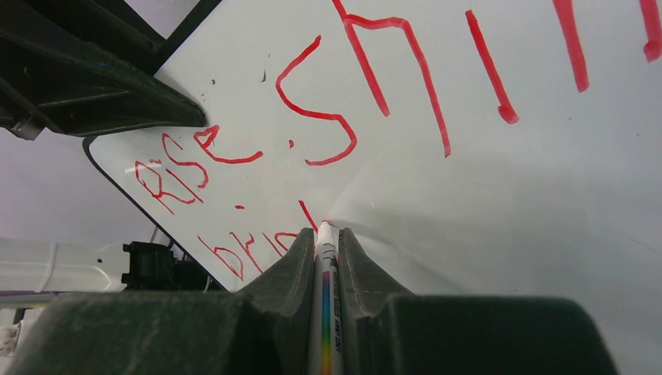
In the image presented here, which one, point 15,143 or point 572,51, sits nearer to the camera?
point 572,51

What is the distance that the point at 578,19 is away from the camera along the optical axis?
9.3 centimetres

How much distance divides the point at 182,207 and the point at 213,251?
0.055 meters

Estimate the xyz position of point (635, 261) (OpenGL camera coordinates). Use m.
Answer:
(0.119, -0.027, -0.131)

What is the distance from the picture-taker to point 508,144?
124mm

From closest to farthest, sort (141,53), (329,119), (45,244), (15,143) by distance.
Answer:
1. (329,119)
2. (141,53)
3. (45,244)
4. (15,143)

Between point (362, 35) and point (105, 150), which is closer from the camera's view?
point (362, 35)

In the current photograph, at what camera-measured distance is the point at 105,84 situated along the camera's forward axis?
169 mm

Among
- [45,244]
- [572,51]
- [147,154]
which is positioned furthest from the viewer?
[45,244]

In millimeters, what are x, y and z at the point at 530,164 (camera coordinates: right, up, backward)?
(74, 10, -125)

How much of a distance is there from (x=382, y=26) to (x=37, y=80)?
0.170 m

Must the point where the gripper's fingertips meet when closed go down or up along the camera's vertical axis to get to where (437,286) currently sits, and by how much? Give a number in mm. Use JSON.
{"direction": "down", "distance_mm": 36}

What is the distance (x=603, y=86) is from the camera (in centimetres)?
10.0

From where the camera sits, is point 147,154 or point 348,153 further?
point 147,154

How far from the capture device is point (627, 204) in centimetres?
11.9

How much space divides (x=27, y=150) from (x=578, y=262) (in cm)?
82.5

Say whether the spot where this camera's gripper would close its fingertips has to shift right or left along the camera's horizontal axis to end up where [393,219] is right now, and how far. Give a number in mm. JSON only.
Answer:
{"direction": "right", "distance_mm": 39}

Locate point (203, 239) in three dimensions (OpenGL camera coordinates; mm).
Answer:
(-112, -42, -296)

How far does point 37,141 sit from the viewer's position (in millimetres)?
621

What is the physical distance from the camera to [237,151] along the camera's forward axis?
0.641 feet

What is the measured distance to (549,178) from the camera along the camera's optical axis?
0.410 feet

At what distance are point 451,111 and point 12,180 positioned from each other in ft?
2.660

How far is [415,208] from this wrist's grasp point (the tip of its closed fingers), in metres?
0.051

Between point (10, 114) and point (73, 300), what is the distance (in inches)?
8.10

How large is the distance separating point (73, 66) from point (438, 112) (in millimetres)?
170

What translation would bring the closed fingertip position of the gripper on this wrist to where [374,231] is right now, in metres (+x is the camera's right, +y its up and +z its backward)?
(0.031, -0.005, -0.036)

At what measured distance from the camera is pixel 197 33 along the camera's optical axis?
15.1cm
